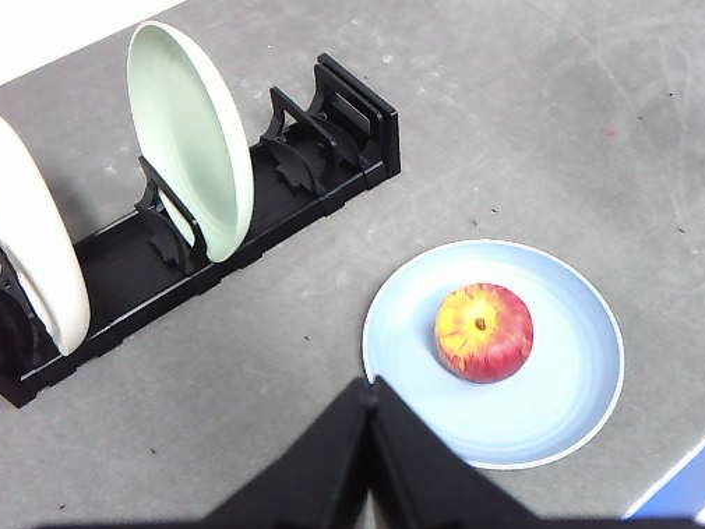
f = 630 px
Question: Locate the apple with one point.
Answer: [483, 332]

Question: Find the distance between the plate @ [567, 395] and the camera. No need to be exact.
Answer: 477 millimetres

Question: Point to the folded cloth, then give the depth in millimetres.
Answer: This photo doesn't show any folded cloth.

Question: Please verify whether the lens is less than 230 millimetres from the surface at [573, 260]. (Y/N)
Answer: N

